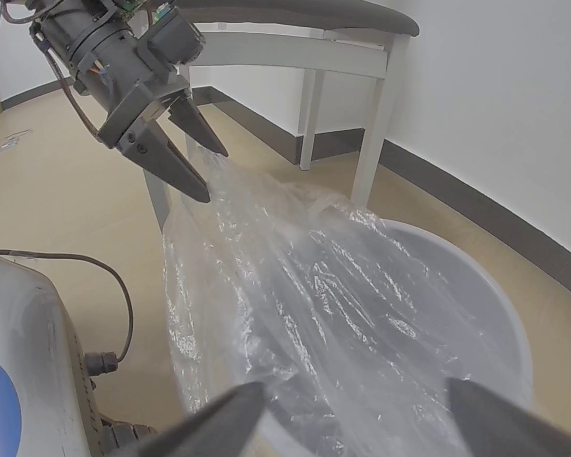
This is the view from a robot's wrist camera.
- distance camera to pixel (418, 211): 69.2cm
- pixel (499, 76) observed depth: 47.5cm
- pixel (306, 150) camera range: 80.4cm
- pixel (306, 150)–pixel (197, 124) distance: 57.2cm
